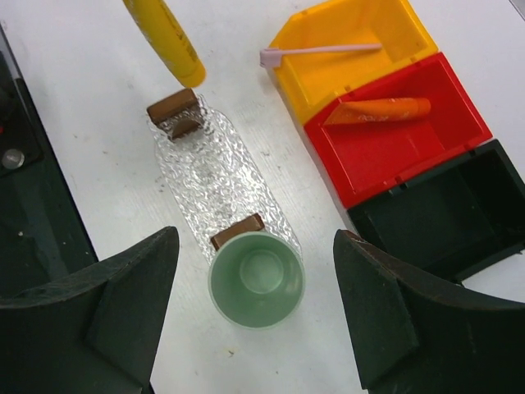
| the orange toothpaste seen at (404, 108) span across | 2.7 cm. |
